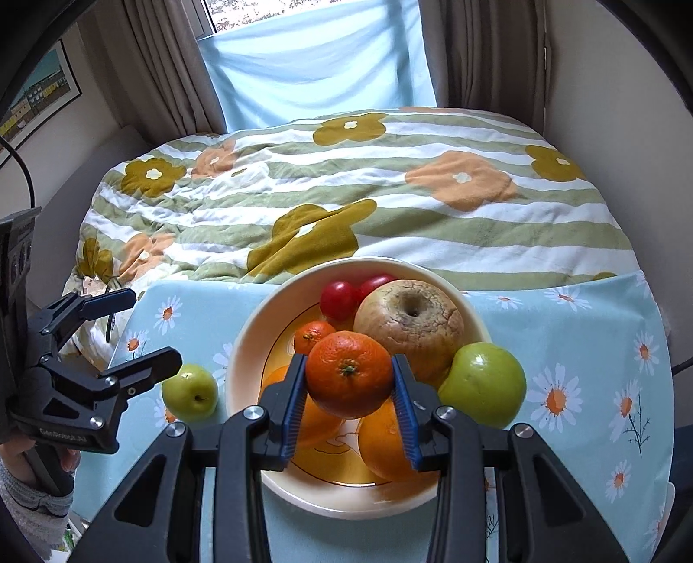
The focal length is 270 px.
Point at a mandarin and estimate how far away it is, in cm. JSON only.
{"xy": [351, 374], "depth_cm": 9.9}
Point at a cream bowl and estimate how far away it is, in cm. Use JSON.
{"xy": [247, 341], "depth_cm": 20.8}
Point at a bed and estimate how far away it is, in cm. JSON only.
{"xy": [346, 207], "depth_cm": 59.5}
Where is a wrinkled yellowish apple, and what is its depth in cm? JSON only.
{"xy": [410, 319], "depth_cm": 15.2}
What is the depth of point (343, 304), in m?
0.213
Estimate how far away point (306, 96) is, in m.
1.070
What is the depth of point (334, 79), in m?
0.991
